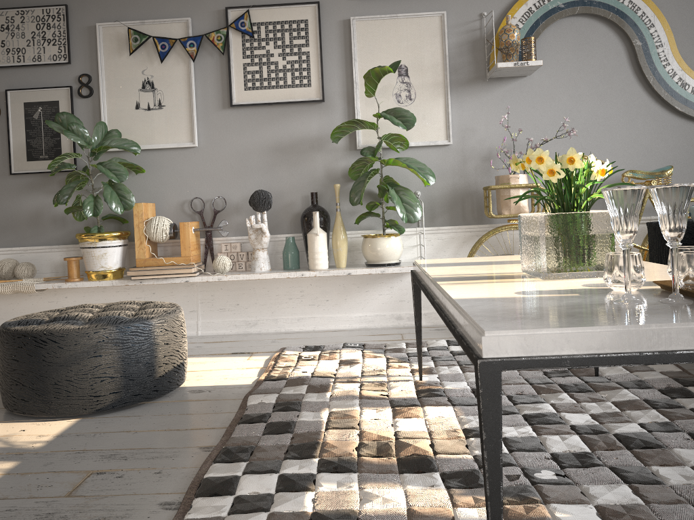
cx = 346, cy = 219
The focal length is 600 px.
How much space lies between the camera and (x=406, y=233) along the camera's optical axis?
3.65 meters

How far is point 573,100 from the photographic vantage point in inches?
143

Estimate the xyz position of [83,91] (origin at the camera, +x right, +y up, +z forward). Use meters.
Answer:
(-1.64, 0.79, 3.72)

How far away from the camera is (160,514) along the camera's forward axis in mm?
1459

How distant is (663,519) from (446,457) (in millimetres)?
545

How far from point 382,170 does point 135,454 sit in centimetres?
227

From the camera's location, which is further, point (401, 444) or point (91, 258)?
point (91, 258)

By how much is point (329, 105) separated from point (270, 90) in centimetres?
37

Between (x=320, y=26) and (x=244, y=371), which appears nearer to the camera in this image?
(x=244, y=371)

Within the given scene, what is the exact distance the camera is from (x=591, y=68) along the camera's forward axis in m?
3.62

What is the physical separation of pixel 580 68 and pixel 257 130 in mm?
1997

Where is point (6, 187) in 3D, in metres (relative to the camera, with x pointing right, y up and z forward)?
(-2.13, 0.20, 3.75)

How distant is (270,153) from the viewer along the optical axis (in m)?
3.69

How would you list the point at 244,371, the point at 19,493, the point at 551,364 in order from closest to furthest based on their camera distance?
the point at 551,364 < the point at 19,493 < the point at 244,371

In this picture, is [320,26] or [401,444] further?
[320,26]

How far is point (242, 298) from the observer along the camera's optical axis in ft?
12.2

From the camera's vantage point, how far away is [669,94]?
141 inches

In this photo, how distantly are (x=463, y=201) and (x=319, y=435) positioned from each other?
83.1 inches

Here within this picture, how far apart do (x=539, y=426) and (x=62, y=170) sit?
3133mm

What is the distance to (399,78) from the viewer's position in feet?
11.9

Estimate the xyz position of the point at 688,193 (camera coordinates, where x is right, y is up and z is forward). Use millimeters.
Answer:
(640, 47, 1122)

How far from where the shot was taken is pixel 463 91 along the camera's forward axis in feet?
12.0

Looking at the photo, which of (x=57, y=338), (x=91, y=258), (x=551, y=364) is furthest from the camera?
(x=91, y=258)
